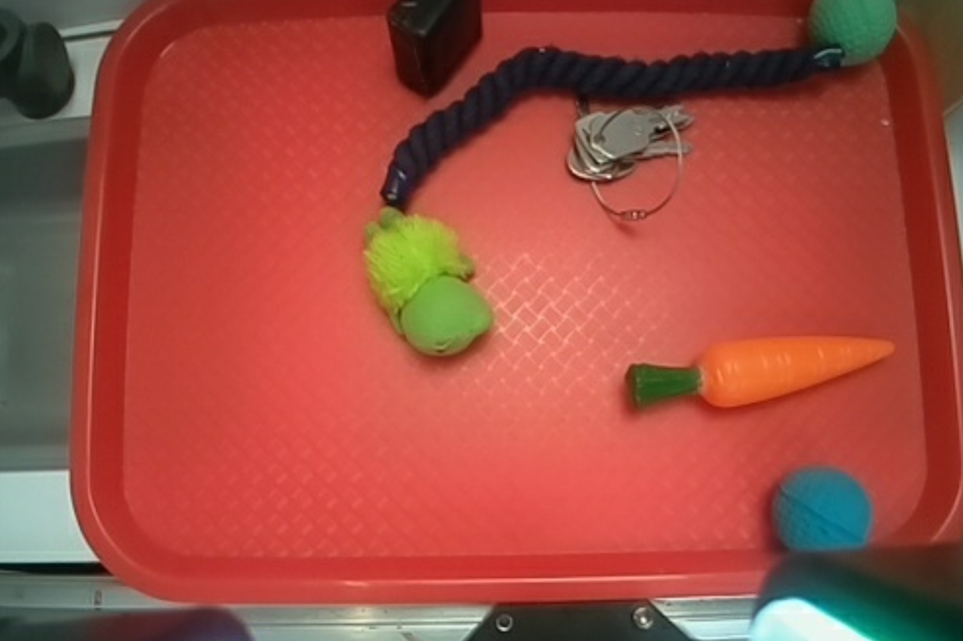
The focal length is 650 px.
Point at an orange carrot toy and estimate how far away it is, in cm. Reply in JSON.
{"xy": [790, 372], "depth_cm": 28.4}
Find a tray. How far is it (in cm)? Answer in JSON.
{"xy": [280, 471], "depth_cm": 29.1}
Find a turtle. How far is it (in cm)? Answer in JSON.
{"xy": [426, 286], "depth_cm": 26.6}
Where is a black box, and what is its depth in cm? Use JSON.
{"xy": [434, 22], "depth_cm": 27.0}
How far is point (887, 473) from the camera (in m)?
0.298
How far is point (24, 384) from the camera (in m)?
0.297
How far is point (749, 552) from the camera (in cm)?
29.1
